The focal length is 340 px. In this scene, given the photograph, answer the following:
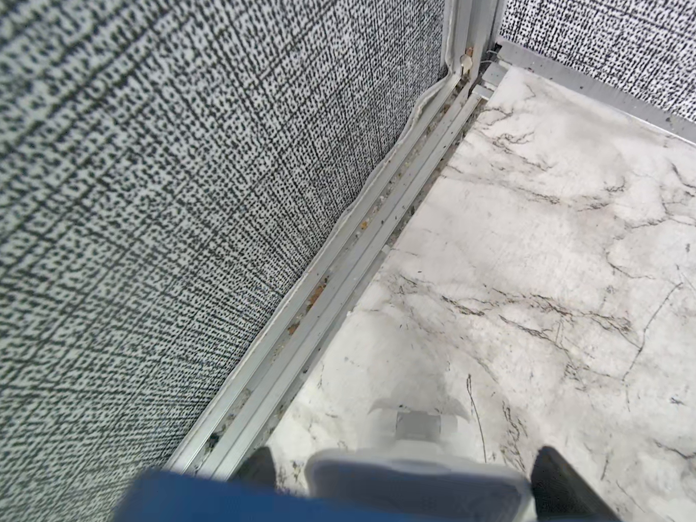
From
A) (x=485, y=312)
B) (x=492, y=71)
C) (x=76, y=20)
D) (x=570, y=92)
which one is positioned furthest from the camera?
(x=492, y=71)

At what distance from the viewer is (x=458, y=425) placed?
20.0 cm

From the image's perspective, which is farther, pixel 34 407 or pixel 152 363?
pixel 152 363

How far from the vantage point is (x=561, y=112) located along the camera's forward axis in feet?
0.866

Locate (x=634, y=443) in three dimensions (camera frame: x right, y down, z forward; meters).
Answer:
(0.172, 0.103, 0.177)

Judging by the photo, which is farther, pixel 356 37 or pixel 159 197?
pixel 356 37

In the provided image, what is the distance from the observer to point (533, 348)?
8.13 inches

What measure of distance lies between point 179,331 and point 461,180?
217mm

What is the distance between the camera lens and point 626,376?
0.623 ft

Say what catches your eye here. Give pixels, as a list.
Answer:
- stand [417,481]

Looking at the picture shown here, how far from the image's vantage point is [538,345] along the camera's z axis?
20.7 cm

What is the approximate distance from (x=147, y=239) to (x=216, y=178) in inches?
1.70

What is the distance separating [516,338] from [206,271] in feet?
0.653

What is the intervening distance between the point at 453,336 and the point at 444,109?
220 millimetres

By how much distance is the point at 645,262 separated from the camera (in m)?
0.210

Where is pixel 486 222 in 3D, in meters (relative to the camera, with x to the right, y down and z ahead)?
(0.104, -0.026, 0.242)

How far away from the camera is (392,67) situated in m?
0.281

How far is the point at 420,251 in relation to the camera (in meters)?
0.244
